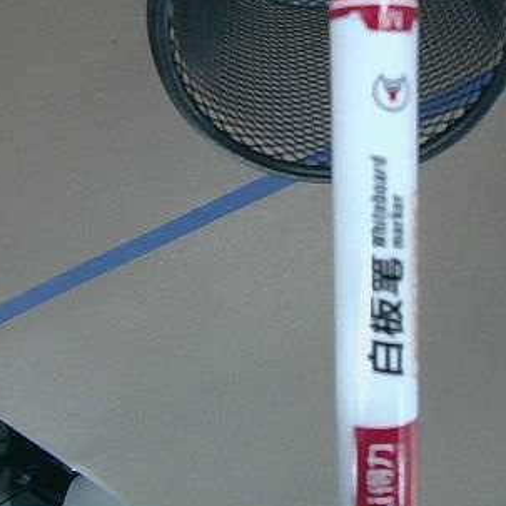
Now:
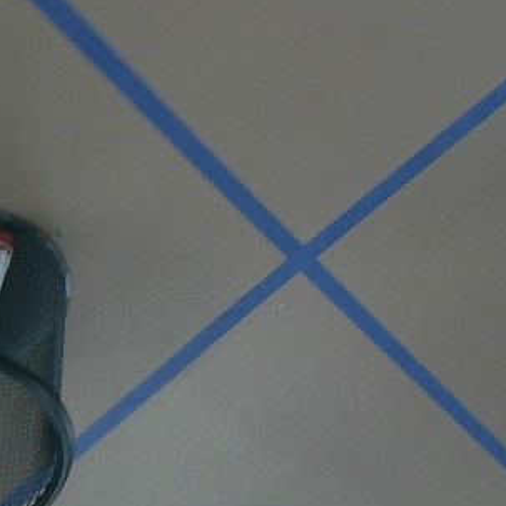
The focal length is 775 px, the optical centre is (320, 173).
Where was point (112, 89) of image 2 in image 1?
out of view
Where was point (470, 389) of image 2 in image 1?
out of view
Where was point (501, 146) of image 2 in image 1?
out of view
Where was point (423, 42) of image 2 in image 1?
out of view
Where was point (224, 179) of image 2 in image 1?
out of view
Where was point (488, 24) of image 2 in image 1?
out of view
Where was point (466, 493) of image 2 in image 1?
out of view
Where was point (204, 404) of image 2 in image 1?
out of view
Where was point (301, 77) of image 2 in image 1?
out of view
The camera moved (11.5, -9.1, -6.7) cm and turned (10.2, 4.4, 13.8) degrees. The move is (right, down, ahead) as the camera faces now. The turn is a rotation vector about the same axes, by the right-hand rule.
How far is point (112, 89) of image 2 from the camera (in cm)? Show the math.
In image 1: out of view, so can't triangulate
Depth by eye ≈ 31.7 cm
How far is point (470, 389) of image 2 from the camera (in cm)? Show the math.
In image 1: out of view, so can't triangulate
Depth by eye ≈ 44.6 cm
